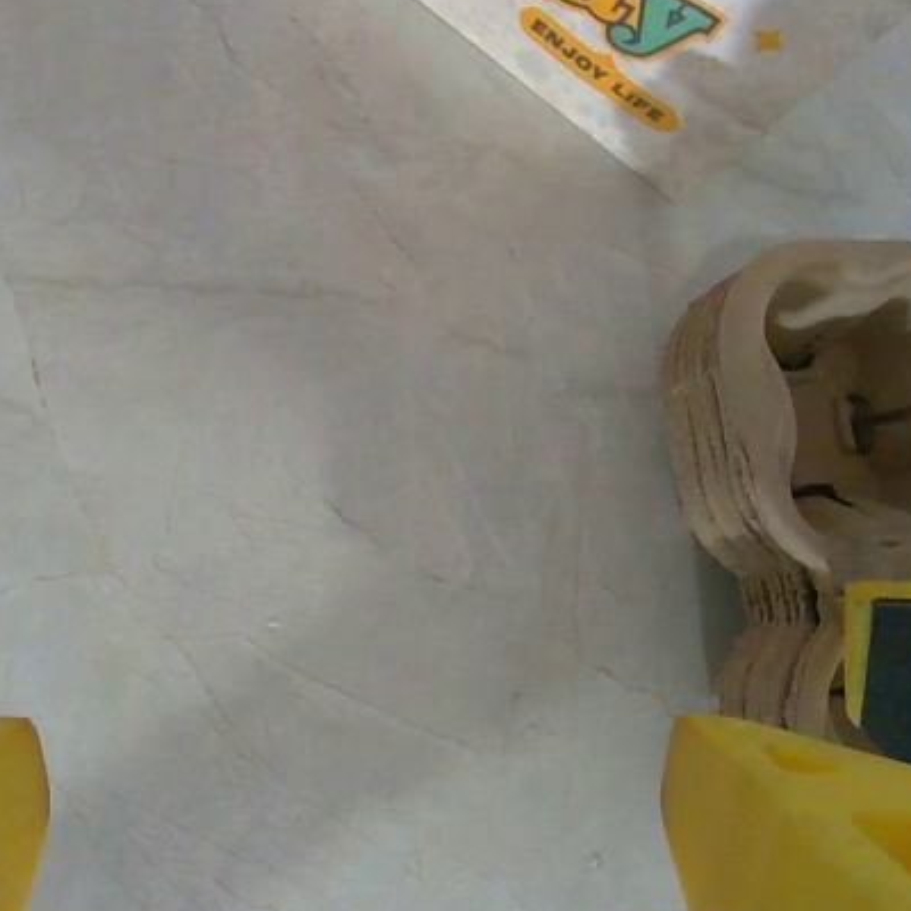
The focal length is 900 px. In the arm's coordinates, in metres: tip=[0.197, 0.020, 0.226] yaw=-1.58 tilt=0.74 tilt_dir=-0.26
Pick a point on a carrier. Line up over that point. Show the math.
Carrier: at (839, 429)
Where the gripper would land: (206, 695)
Offset right in the image: about 0.220 m
Offset up in the image: about 0.091 m
Image right, in the arm's axes = (cos(yaw), sin(yaw)) = (cos(-1.58), sin(-1.58)) = (-0.009, -1.000)
Image up, in the arm's axes = (-sin(yaw), cos(yaw)) = (1.000, -0.009)
Move = offset right * image right + offset up * image up = 0.220 * (-0.009, -1.000) + 0.091 * (1.000, -0.009) = (0.089, -0.221) m
New position = tip + move = (0.197, 0.020) + (0.089, -0.221) = (0.286, -0.201) m
Length of the move = sqrt(0.089^2 + (-0.221)^2) = 0.238 m
Lined up already (within 0.02 m)? 0.238 >= 0.02, so no
